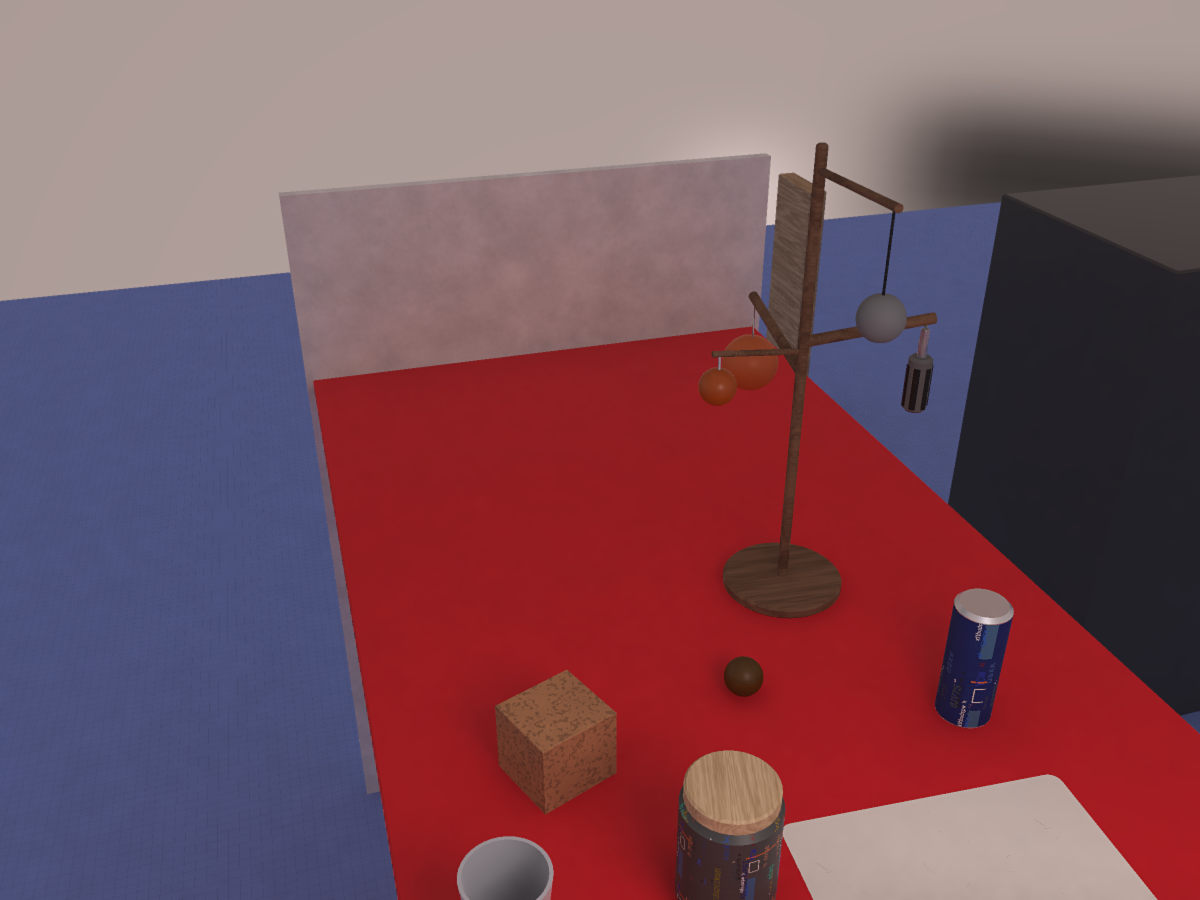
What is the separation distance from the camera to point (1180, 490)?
204.4cm

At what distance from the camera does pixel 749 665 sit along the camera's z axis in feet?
3.564

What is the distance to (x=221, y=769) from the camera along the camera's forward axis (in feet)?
7.413

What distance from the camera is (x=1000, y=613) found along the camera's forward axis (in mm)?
1003

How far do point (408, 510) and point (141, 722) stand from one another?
4.354 ft

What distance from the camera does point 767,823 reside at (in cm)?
81.5

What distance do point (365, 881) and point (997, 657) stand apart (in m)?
1.411

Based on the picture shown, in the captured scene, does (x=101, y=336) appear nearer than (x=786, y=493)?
No

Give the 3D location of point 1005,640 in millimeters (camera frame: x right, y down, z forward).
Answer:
(375, 176, 1014)

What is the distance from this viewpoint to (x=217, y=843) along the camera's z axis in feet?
6.863

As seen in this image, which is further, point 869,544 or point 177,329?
point 177,329

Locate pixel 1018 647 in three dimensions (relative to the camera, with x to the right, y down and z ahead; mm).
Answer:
(447, 211, 1169)

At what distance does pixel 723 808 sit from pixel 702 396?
0.447m

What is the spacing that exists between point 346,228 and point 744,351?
79.8cm

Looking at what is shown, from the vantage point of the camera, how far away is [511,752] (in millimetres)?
988

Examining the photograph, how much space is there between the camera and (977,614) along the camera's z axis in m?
1.002

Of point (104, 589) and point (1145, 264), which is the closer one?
point (1145, 264)
